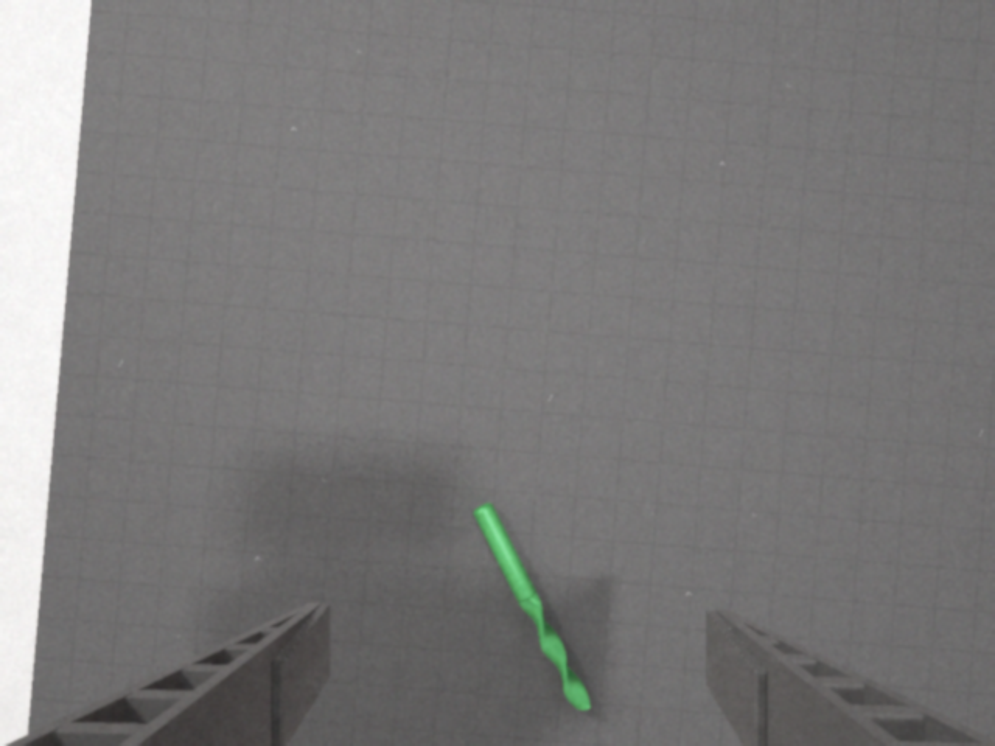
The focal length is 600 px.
Is the point at <481, 260> positioned to the left or right of the gripper in this frame?
left

Going 30mm along the direction the fingers point: short of the point at <481, 260> still?
yes

With a tolerance of 50mm, is the gripper pointed at the point at <504, 344>?
no

Does the drill bit lie closer than 100mm to the tips of the claw?
yes

I'd like the distance from the camera to the point at <504, 344>. Give it in mm.
217mm

Need the vertical delta between the gripper's pointing axis and the point at <481, 260> in tool coordinates. Give it in mm.
up 106mm

